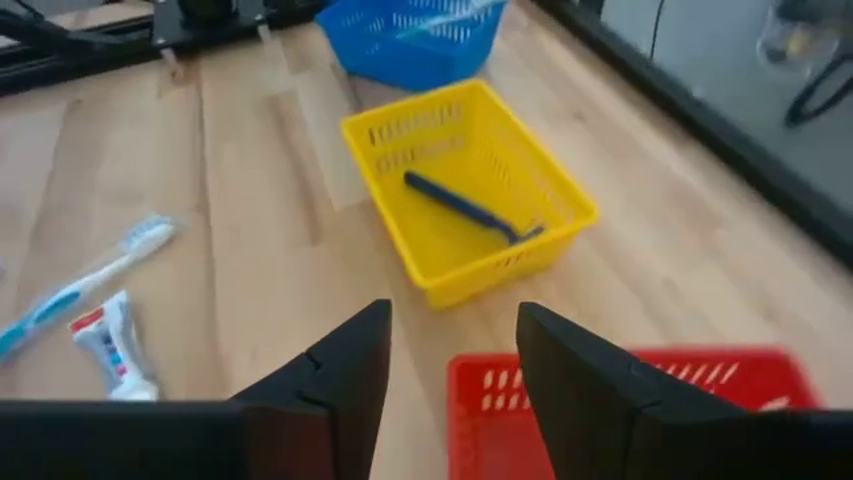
measured fingertip distance to the brush near (147, 238): 12 in.
